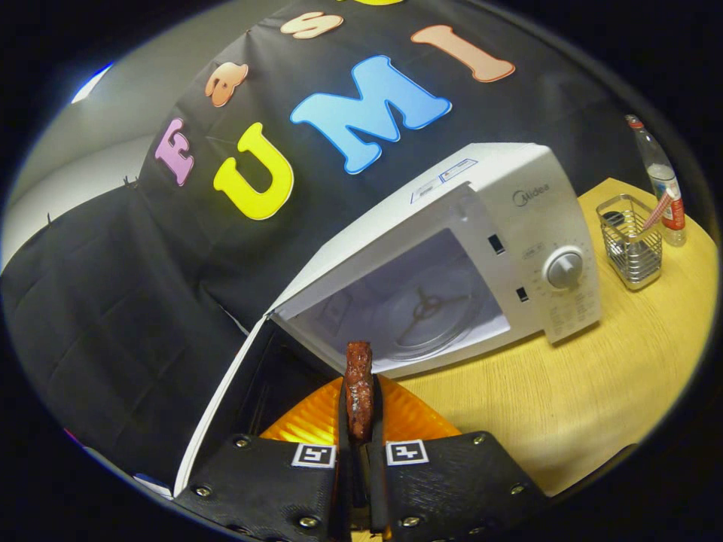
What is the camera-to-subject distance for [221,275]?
0.83m

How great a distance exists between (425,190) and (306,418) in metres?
0.24

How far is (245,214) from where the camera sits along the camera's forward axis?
2.340 ft

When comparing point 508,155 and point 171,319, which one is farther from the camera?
point 171,319

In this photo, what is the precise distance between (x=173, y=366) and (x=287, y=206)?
78.3 centimetres

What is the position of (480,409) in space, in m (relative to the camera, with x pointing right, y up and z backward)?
(0.138, -0.181, -0.217)

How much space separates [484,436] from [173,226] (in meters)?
1.15

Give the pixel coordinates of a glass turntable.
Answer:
(432, 309)

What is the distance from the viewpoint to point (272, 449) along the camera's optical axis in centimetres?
5.7

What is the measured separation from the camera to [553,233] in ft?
0.47

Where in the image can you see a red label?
(677, 213)

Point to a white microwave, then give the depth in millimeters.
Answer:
(534, 218), 141 millimeters

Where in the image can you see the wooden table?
(594, 391)

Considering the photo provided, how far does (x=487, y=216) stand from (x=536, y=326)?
0.549 feet

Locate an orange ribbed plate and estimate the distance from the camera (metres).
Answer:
[315,421], 0.085 metres

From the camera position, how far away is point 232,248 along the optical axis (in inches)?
30.58

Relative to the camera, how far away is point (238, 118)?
56.6 centimetres

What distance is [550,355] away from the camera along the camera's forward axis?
0.21 meters

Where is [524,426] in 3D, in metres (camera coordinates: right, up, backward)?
(0.167, -0.178, -0.157)

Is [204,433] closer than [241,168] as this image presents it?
Yes

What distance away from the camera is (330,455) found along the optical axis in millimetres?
57

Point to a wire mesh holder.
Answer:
(630,245)

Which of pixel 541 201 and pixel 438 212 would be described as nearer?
pixel 541 201
